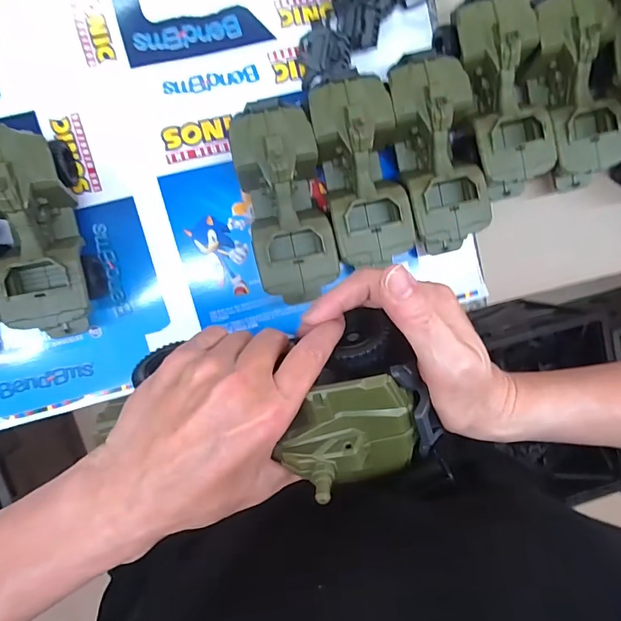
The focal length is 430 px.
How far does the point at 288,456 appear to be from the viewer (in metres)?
0.223

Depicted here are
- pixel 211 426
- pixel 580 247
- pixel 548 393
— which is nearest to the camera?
pixel 211 426

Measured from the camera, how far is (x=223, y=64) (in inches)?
17.85

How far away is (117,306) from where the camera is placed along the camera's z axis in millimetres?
471

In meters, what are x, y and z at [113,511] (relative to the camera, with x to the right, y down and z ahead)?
(-0.086, 0.088, 0.189)

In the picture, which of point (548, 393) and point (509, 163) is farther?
point (509, 163)

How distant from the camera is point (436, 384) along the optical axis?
0.210 m

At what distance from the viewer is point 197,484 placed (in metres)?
0.192

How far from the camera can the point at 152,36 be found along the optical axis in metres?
0.440

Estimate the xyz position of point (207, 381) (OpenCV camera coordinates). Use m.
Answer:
(-0.048, 0.033, 0.201)

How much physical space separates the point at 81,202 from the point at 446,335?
405 millimetres

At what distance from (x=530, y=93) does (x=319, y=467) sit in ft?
1.533

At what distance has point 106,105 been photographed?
444mm

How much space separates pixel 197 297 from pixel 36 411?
214 millimetres

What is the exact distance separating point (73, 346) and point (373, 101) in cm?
40.0

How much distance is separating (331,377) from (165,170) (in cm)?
32.7

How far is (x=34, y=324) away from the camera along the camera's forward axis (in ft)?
1.326

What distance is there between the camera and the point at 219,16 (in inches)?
17.58

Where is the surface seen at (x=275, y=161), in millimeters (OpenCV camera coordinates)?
(-32, -135, 393)

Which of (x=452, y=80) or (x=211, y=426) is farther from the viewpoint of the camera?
(x=452, y=80)

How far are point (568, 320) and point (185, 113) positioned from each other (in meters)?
0.981

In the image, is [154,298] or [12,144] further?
[154,298]

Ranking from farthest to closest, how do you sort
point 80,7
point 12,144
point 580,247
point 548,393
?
point 580,247 > point 80,7 > point 12,144 > point 548,393
